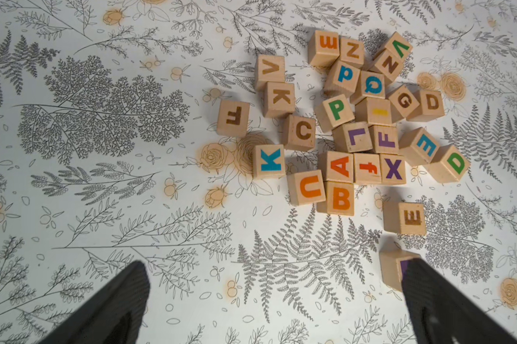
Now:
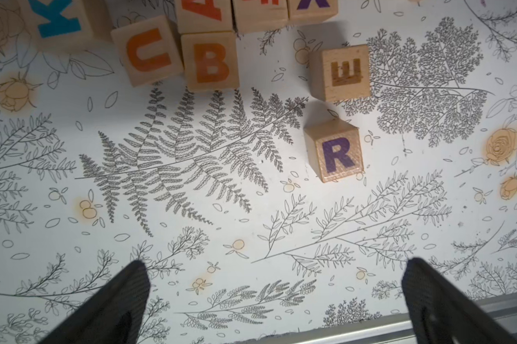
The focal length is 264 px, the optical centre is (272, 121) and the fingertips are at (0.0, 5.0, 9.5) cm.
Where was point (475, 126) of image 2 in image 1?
[490, 273]
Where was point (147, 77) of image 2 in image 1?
[307, 201]
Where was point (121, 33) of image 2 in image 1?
[299, 175]
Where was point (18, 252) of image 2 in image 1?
[173, 317]
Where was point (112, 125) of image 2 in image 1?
[264, 227]
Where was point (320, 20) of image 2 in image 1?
[393, 185]
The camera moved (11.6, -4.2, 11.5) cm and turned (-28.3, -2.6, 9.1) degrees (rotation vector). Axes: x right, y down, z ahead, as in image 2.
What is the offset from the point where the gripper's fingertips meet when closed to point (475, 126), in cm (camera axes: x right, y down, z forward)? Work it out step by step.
Same point in image 1: (490, 273)
Lens distortion: small, but non-square pixels can throw off triangulation
Estimated depth ≈ 21.2 cm
Right of the camera = (x − centre x) × depth ÷ focal length = (475 − 272) × 21.2 ÷ 264 = 16.3 cm
Down from the camera = (y − centre y) × depth ÷ focal length = (126 − 121) × 21.2 ÷ 264 = 0.4 cm
From the fingertips = (right, down, depth) − fingertips = (16.3, 0.4, 21.2) − (0.0, 5.0, 9.5) = (16.3, -4.6, 11.7) cm
Between the fingers? no
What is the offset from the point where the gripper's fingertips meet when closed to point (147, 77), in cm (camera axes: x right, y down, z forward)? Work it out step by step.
Same point in image 1: (307, 201)
Lens distortion: small
Corrected for the turn = (307, 201) rotated by (28.3, 2.6, -9.1) degrees = (320, 61)
Shift in x = 320 − 147 = 173 px
Pixels from centre = 320 − 272 = 48 px
Depth = (focal length × move right − pixels from centre × move ahead) ÷ shift = (264 × 11.6 − 48 × 11.5) ÷ 173 = (3062.4 − 552) ÷ 173 = 2510.4 ÷ 173 = 14.5 cm
Right of the camera ≈ -6.9 cm
Down from the camera ≈ -2.2 cm
From the fingertips = (right, down, depth) − fingertips = (-6.9, -2.2, 14.5) − (0.0, 5.0, 9.5) = (-6.9, -7.2, 5.0) cm
Between the fingers? no
